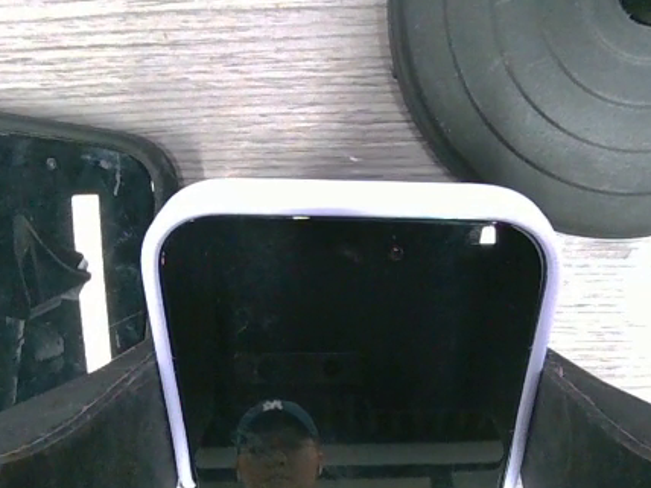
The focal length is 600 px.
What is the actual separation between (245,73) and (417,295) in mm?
78

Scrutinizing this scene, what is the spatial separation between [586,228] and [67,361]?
13.5 cm

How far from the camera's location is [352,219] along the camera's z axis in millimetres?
104

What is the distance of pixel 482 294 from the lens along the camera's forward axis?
0.109m

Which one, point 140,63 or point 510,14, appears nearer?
point 510,14

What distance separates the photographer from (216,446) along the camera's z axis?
12.3 cm

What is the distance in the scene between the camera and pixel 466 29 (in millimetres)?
131

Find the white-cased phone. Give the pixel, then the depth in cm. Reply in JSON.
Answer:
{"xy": [352, 297], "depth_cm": 11.0}

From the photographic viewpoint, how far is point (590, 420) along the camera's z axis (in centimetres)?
9.2

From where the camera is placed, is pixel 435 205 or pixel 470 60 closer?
pixel 435 205

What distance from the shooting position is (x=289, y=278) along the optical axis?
4.29 inches

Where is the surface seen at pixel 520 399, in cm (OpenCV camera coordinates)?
(4.0, 3.1, 11.7)

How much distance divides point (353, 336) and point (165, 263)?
0.037m

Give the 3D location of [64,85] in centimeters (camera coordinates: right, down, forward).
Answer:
(-6.7, -4.0, 15.9)

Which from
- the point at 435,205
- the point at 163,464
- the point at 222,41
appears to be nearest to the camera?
the point at 435,205

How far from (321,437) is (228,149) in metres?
0.078

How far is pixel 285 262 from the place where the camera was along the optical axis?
10.8 cm

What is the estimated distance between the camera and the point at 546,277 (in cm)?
10.7
